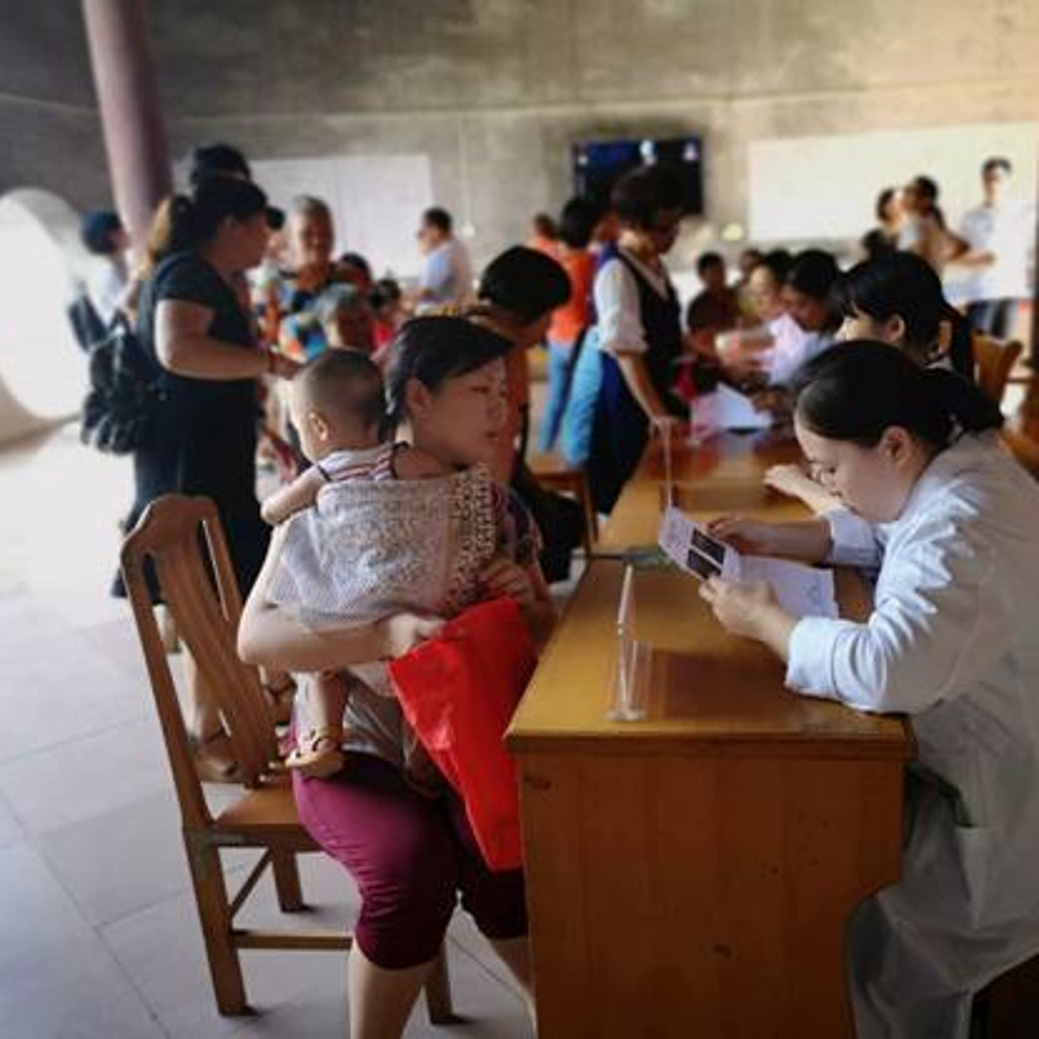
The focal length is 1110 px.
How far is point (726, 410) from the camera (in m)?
2.848
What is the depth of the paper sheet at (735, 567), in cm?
155.4
